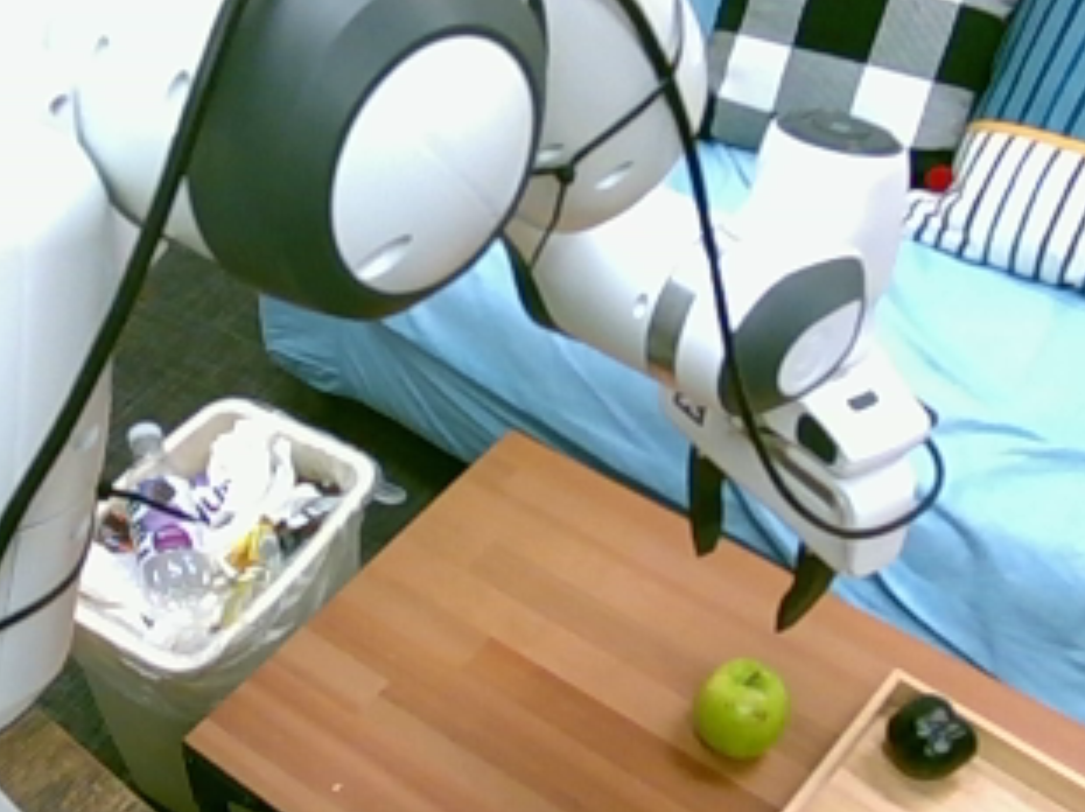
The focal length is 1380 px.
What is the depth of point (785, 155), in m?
0.722
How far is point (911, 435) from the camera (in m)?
0.790
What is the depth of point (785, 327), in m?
0.691
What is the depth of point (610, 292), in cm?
73.5
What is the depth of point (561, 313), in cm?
76.9
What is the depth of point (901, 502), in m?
0.807
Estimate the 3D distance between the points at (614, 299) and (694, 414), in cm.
21.1
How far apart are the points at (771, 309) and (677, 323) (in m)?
0.048
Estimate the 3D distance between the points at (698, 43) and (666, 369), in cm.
23.7
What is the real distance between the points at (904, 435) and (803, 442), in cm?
5.6
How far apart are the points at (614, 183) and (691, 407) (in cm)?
41.5
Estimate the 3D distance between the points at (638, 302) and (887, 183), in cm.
14.4
